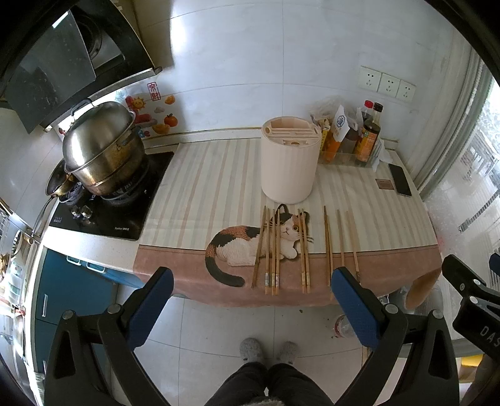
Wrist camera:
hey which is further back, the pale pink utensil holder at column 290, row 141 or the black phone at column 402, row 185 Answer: The black phone lies farther out.
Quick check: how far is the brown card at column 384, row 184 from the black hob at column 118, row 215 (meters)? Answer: ~0.926 m
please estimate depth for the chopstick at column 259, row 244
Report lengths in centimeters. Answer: About 46.4 cm from the camera.
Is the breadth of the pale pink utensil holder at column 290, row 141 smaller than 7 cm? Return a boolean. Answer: false
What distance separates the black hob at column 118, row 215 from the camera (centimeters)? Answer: The black hob at column 118, row 215 sits about 54.2 cm away.
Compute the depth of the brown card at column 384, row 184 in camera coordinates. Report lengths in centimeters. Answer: 55.0 cm.
